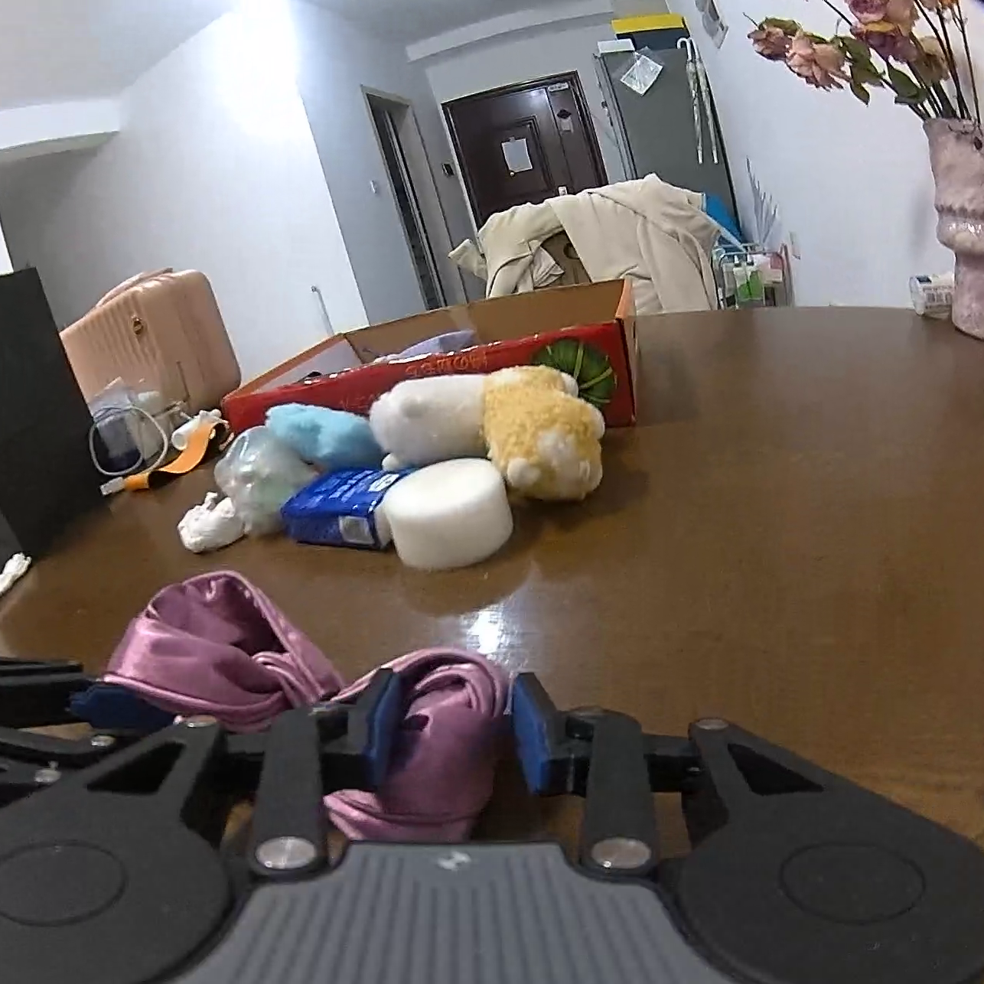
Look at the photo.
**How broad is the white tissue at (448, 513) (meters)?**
0.057 meters.

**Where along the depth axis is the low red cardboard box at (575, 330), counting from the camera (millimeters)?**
326 millimeters.

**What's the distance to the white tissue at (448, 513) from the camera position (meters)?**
0.257 meters.

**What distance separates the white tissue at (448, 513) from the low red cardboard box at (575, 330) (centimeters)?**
15.8 centimeters.

